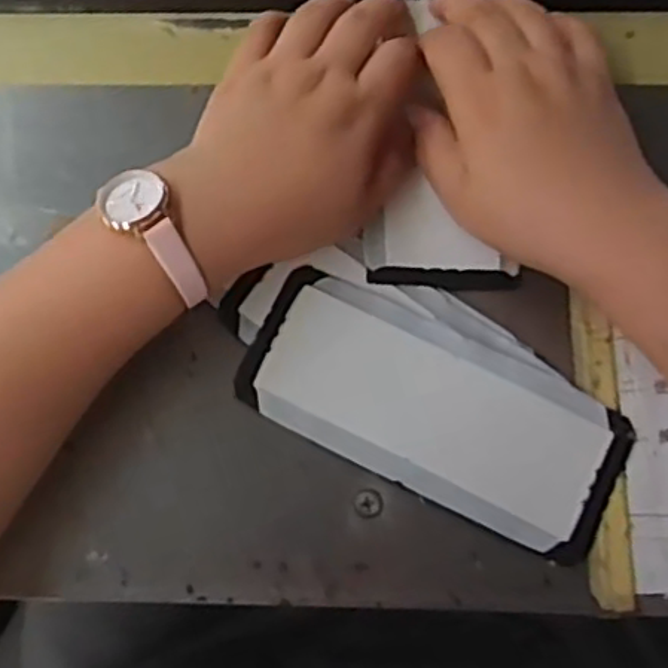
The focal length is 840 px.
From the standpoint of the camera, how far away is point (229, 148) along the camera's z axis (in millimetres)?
341

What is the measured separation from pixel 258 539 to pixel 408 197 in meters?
0.169

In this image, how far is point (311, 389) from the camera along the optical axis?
374 mm

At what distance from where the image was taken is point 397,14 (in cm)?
41.9

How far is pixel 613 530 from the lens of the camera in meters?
0.378

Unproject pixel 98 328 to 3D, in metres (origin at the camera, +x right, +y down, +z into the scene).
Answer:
(-0.093, -0.003, 0.324)

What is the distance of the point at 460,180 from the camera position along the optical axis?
375mm

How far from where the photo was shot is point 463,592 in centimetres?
36.4

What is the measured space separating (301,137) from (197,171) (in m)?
0.047

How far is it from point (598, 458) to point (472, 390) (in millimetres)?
61

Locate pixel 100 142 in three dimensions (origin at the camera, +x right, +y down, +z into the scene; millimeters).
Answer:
(-115, -95, 402)

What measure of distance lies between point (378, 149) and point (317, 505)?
0.518ft

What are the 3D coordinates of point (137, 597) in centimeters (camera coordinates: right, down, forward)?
(-8.4, 11.3, 35.0)

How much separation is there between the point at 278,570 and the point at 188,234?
0.148 m

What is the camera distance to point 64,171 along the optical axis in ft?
1.300

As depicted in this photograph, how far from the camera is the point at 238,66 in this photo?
14.79 inches

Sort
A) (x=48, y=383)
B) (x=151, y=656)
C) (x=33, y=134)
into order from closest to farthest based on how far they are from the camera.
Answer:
(x=48, y=383)
(x=33, y=134)
(x=151, y=656)

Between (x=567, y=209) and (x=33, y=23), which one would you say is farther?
(x=33, y=23)

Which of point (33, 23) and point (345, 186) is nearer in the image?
point (345, 186)

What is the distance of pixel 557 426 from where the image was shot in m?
0.381

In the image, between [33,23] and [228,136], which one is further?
[33,23]

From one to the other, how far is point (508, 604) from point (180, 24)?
313mm

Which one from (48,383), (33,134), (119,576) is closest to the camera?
(48,383)
